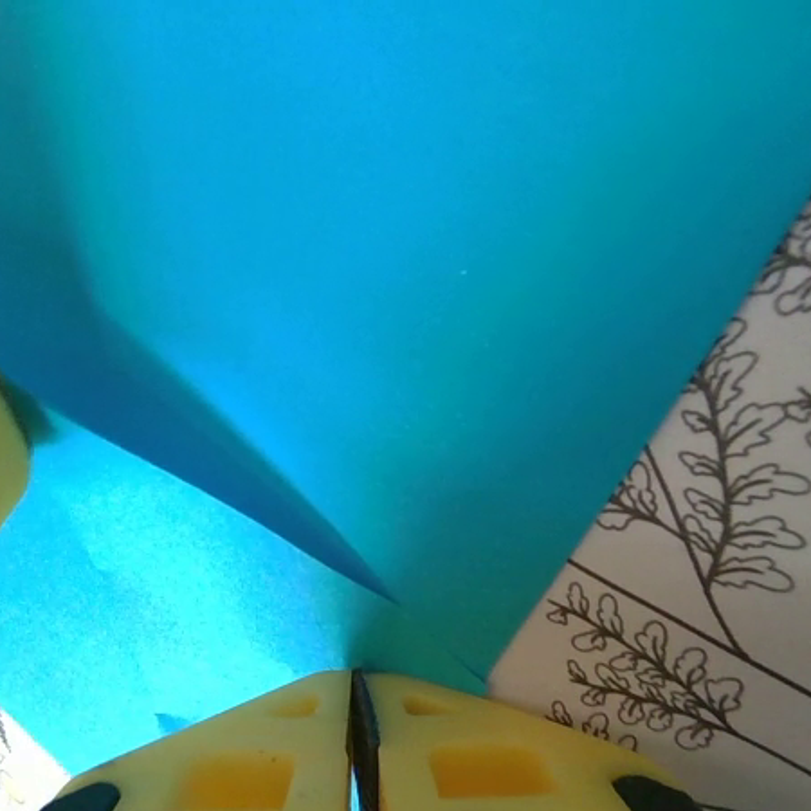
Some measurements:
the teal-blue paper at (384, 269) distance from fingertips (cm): 5.7
